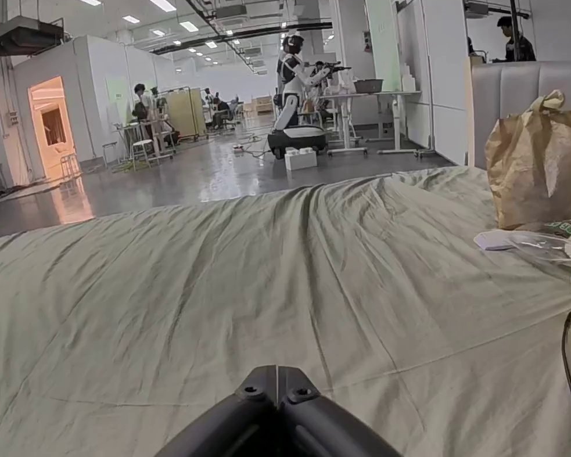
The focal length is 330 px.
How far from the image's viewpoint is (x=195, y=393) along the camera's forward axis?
32.9cm

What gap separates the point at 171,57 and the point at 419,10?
5565 millimetres

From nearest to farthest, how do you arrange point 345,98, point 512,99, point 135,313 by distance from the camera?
1. point 135,313
2. point 512,99
3. point 345,98

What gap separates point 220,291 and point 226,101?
6745 millimetres

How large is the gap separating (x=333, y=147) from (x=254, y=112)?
9.985 ft

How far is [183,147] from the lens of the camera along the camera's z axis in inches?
249.06

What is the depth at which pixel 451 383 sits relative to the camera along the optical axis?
29.6cm

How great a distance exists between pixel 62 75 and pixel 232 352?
7.766 metres

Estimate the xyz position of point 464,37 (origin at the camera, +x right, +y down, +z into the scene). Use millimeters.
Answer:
(1392, -1473, 2032)

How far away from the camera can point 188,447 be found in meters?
0.062

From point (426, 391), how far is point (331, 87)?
4.172 metres

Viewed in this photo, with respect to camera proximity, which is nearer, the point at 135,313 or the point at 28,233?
the point at 135,313

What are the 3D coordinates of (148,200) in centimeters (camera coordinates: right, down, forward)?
(-147.4, -30.9, 336.4)

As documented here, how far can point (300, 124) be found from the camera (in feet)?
13.991

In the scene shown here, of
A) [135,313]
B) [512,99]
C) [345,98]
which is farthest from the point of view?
[345,98]

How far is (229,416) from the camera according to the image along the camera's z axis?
0.076m

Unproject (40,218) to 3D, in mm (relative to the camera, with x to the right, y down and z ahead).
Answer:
(-3156, -129, 3493)

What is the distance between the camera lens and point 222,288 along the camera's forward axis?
531 millimetres

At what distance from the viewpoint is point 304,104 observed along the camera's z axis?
4.101 metres

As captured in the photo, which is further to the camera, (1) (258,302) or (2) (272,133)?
(2) (272,133)

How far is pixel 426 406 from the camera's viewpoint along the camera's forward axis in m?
0.278

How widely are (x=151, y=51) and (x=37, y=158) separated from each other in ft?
11.607
